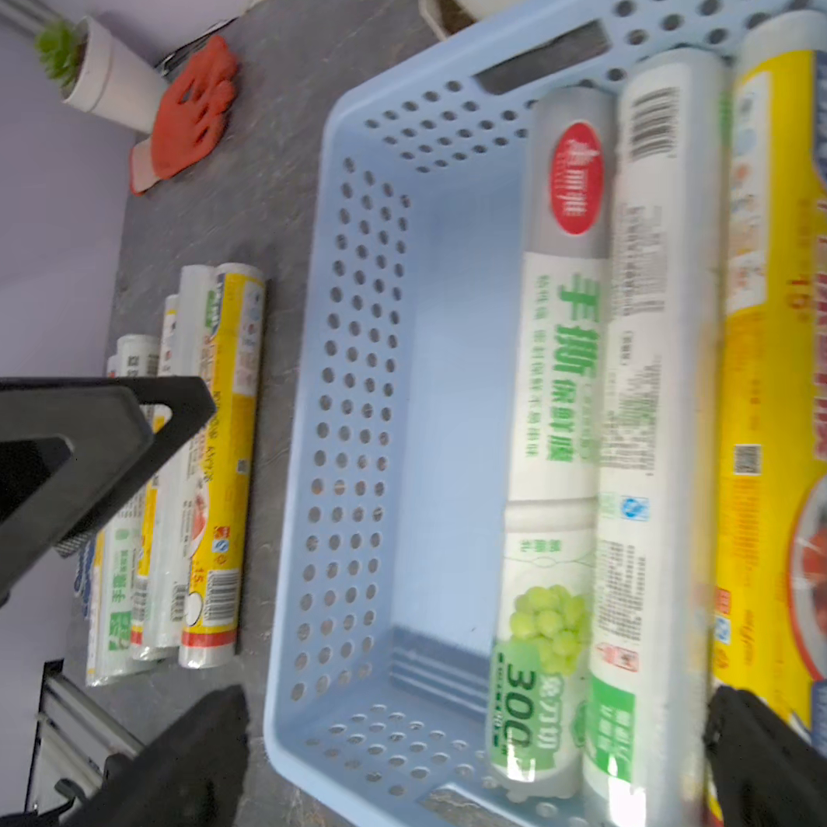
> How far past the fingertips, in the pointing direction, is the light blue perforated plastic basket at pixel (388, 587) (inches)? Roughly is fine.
8 inches
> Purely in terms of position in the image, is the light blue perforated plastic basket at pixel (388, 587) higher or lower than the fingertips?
higher
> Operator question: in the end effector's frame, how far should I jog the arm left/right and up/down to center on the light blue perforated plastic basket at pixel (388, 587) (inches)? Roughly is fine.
2 inches left / 6 inches down
